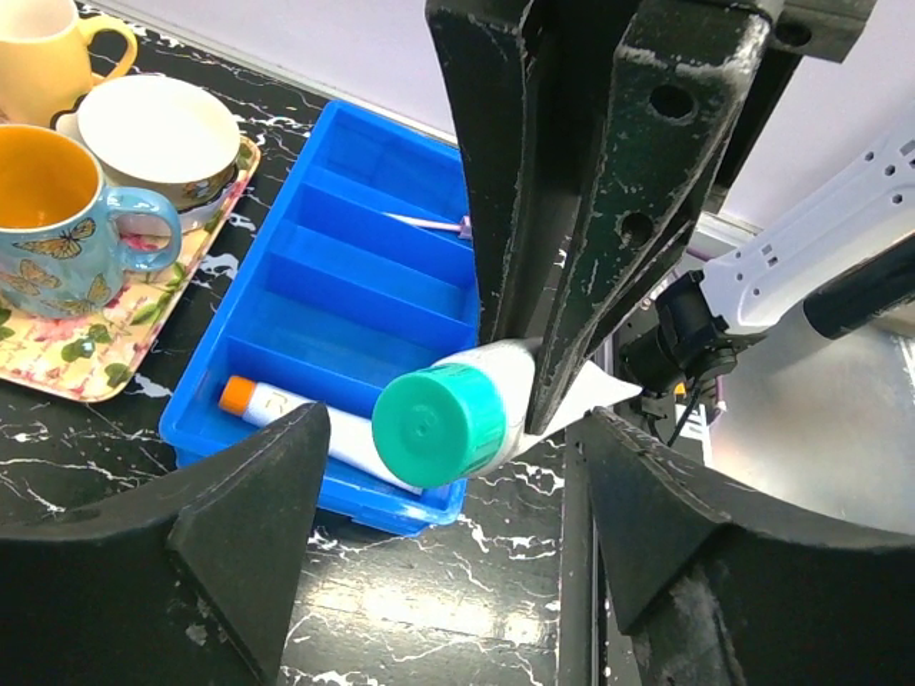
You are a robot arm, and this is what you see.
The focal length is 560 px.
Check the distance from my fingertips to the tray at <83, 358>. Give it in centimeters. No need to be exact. 39 centimeters from the fingertips.
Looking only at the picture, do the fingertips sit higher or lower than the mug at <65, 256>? The fingertips are lower in the picture.
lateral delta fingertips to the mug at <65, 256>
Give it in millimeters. Looks like 255 millimeters to the left.
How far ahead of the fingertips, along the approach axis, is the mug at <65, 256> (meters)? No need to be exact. Around 0.19 meters to go.
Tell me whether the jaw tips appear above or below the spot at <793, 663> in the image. The jaw tips appear above the spot at <793, 663> in the image.
